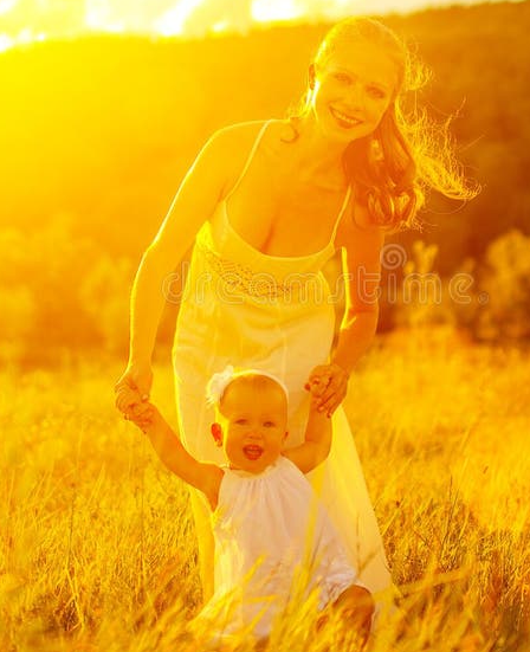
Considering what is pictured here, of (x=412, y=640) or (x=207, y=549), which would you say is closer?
(x=412, y=640)

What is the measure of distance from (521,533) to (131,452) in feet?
6.89

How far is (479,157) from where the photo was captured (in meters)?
73.4

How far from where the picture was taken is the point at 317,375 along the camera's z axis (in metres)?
3.49

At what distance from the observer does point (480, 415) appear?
7.53m

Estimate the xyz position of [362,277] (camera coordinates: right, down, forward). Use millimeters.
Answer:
(362, -180, 3860)

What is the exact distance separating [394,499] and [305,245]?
1360 millimetres

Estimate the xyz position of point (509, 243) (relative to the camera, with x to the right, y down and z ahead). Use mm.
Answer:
(15056, -5094, 63504)

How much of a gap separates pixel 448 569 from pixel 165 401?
440 centimetres

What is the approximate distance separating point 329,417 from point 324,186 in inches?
32.5

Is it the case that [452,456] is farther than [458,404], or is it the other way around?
[458,404]

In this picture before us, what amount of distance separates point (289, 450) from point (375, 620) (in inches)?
23.4

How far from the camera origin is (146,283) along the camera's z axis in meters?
3.52

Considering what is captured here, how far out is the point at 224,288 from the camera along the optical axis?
358 centimetres

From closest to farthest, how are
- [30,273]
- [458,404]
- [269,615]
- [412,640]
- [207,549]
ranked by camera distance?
[412,640] → [269,615] → [207,549] → [458,404] → [30,273]

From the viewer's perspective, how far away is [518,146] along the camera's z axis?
76.5 metres

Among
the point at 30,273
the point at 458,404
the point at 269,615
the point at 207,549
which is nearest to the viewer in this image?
the point at 269,615

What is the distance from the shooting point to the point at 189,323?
3.64 metres

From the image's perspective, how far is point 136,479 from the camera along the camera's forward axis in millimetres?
5123

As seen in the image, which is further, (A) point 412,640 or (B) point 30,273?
(B) point 30,273

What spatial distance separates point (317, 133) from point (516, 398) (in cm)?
564

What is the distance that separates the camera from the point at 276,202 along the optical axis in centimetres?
363

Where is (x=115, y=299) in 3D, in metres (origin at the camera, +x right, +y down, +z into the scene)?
(-9.44, -1.67, 66.65)
